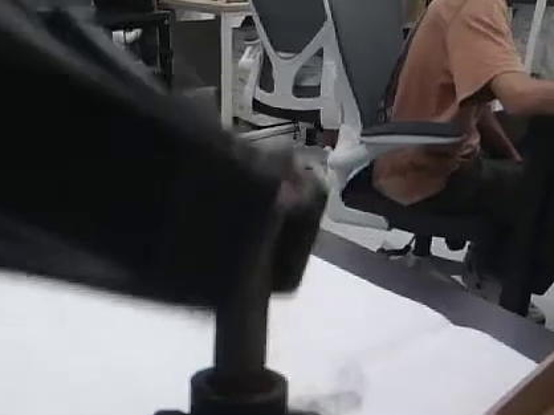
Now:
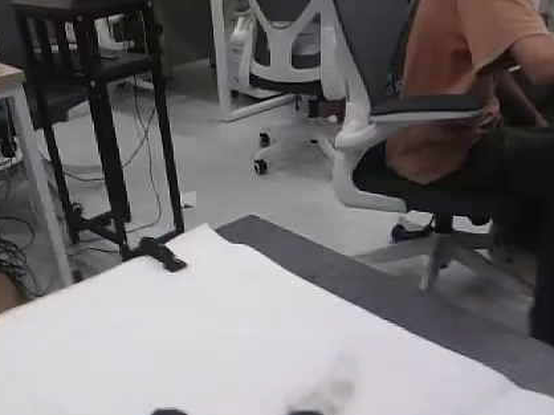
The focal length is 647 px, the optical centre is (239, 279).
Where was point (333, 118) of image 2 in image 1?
[327, 148]
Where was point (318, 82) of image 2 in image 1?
[317, 112]
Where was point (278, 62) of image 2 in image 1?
[281, 90]
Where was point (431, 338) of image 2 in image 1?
[390, 289]
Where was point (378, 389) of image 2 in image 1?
[342, 318]
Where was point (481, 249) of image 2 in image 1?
[455, 275]
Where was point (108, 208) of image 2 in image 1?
hidden
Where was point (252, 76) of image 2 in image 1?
[255, 101]
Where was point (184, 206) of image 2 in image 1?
hidden
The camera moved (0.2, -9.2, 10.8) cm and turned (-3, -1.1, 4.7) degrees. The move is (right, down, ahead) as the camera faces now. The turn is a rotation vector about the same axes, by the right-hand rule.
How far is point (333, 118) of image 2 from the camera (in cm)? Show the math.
Same point in image 1: (327, 148)
Lens distortion: small
Corrected for the turn = (327, 148) rotated by (3, 1.1, -4.7) degrees = (328, 105)
Parallax in y = 105 - 118 = -13 px
Pixels from centre = 105 - 279 = -174 px
Depth = (focal length * move down - pixels from centre * move ahead) / parallax = (647 * (-9.2) - (-174) * 10.8) / (-13) = (-5952.4 - (-1879.2)) / (-13) = -4073.2 / (-13) = 313.3 cm
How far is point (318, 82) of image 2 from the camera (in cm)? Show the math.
Same point in image 1: (317, 112)
Lens distortion: small
Corrected for the turn = (317, 112) rotated by (3, 1.1, -4.7) degrees = (315, 68)
Parallax in y = 68 - 82 = -14 px
Pixels from centre = 68 - 279 = -211 px
Depth = (focal length * move down - pixels from centre * move ahead) / parallax = (647 * (-9.2) - (-211) * 10.8) / (-14) = (-5952.4 - (-2278.8)) / (-14) = -3673.6 / (-14) = 262.4 cm
